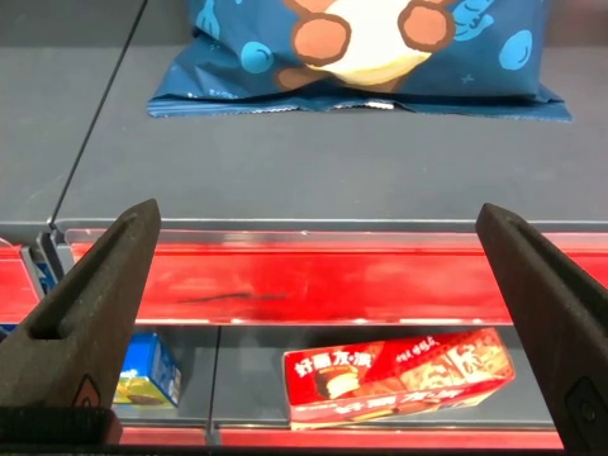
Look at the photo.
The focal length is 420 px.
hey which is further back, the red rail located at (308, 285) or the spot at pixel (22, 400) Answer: The red rail located at (308, 285) is the more distant one.
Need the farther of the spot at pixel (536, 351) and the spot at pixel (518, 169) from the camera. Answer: The spot at pixel (518, 169) sits farther back.
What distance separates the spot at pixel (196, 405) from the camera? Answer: The camera is 51.0 cm from the spot at pixel (196, 405).
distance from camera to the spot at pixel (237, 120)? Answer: 20.9 cm, roughly.
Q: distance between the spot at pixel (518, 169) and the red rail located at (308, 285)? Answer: ~11.3 cm
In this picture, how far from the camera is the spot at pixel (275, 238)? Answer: About 17.1 cm.
